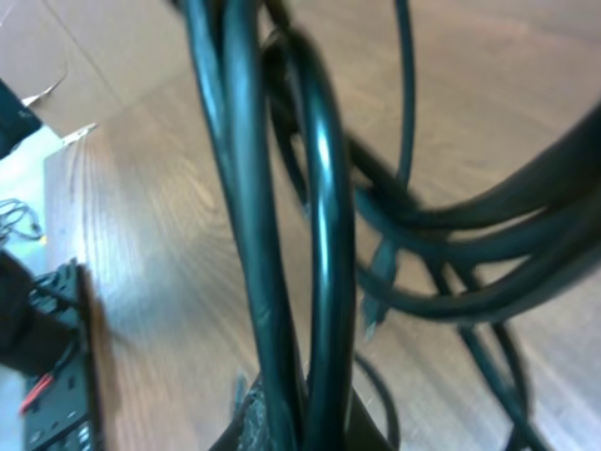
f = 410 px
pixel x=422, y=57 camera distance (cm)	64.3
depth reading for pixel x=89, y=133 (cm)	86.5
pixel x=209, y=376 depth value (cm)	40.6
